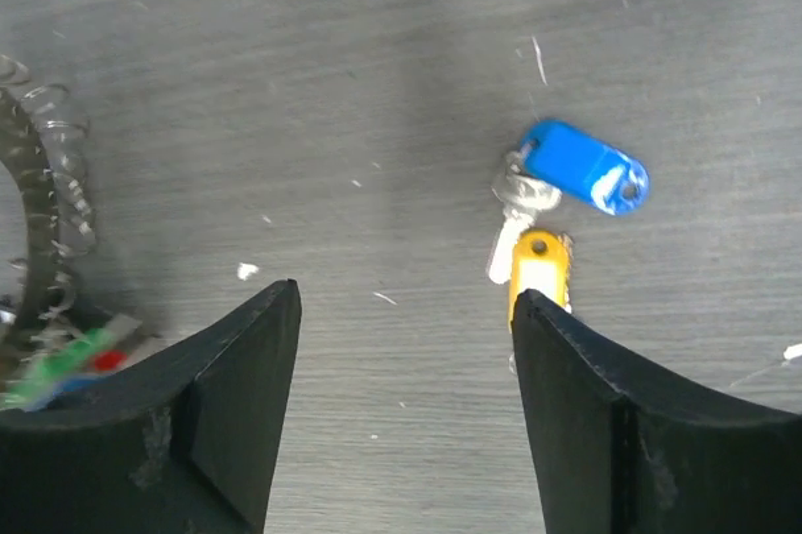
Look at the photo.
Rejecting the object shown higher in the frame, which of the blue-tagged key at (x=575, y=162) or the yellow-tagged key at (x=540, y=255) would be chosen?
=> The yellow-tagged key.
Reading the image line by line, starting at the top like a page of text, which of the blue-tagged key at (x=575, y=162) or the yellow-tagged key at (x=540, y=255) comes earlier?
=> The blue-tagged key.
